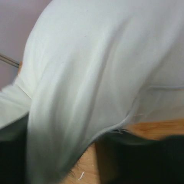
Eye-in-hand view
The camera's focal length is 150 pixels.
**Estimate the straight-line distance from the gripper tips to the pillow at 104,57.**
73 millimetres

